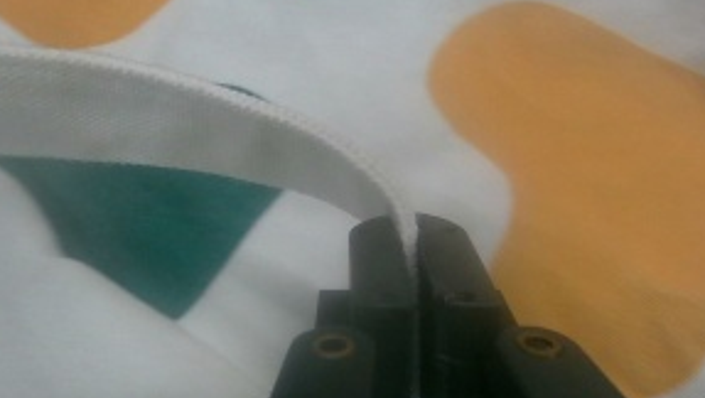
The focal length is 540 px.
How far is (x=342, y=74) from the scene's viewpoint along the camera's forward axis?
0.17 metres

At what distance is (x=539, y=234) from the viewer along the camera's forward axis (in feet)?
0.48

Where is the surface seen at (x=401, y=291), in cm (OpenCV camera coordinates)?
(0.7, 1.4, 7.9)

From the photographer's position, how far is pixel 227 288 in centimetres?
14.6

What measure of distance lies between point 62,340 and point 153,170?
6.7 centimetres

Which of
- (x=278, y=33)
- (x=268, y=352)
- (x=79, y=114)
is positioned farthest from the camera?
(x=278, y=33)

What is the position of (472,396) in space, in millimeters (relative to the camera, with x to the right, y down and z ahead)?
(17, 28, 74)

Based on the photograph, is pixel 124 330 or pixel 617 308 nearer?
pixel 124 330

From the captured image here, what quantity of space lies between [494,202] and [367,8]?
3.12 inches

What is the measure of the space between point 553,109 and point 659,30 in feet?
0.13

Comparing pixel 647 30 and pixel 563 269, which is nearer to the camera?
pixel 563 269

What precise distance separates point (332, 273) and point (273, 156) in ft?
0.18

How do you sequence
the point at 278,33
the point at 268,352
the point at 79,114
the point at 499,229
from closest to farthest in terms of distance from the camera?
the point at 79,114, the point at 268,352, the point at 499,229, the point at 278,33

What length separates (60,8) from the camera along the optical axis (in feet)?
0.63

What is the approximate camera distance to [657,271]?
13.8 centimetres

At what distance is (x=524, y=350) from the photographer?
68mm

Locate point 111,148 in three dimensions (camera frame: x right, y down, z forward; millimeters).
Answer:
(-41, -9, 92)

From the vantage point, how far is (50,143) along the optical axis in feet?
0.30

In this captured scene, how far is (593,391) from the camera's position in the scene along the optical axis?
0.06 m

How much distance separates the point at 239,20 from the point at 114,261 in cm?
9.2

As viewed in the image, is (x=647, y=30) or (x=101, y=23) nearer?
(x=647, y=30)

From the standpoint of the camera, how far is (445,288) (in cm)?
7.8

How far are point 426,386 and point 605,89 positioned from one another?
0.398 ft
